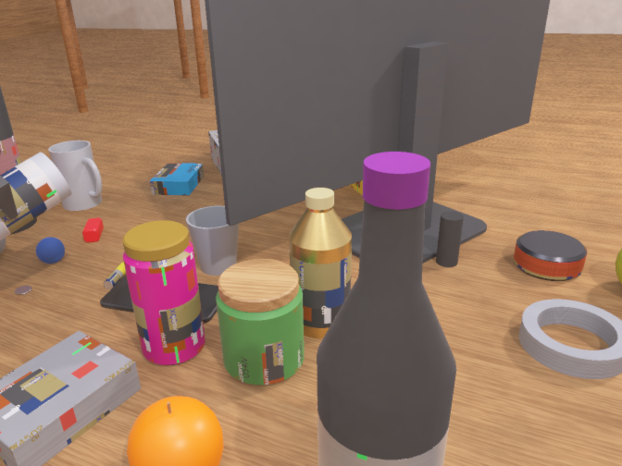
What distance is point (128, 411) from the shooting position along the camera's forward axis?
511mm

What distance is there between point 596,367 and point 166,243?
0.44 metres

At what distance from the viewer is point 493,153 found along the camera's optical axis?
1162 mm

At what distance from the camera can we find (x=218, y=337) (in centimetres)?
61.3

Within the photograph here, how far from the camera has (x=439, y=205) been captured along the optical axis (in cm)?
90.7

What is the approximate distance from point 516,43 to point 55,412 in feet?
2.67

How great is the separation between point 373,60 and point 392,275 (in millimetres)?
479

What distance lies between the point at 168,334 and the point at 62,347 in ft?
0.37

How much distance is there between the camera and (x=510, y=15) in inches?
32.34

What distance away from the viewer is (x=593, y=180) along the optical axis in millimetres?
1017

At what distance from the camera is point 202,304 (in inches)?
25.93

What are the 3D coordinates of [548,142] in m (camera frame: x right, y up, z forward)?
(0.522, 0.199, 1.220)

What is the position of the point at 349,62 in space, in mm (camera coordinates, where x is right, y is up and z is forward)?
(45, 206, 649)

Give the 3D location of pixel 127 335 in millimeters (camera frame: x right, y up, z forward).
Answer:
(-218, -121, 618)

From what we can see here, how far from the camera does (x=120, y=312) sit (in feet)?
2.16

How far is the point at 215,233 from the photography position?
2.282 feet

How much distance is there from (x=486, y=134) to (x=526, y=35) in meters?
0.16

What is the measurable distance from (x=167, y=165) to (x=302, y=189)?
1.583 ft
